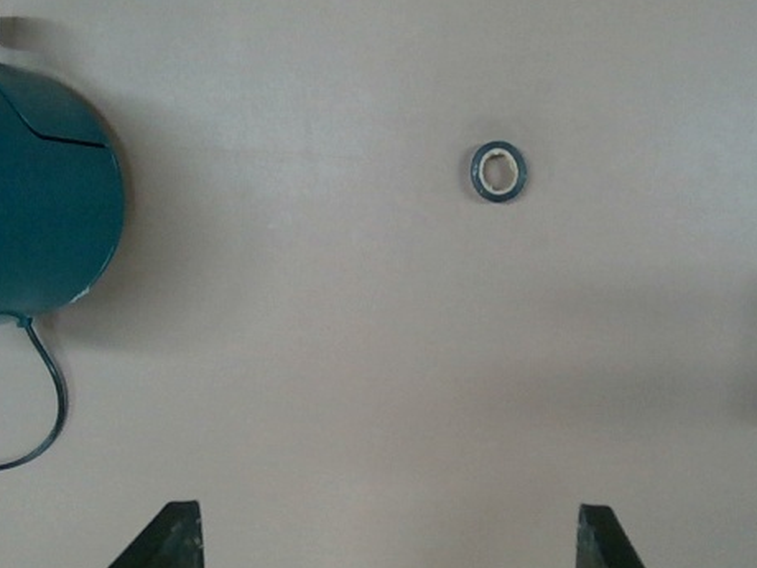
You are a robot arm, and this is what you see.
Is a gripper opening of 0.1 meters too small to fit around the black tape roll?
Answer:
no
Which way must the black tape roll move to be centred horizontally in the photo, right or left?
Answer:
left
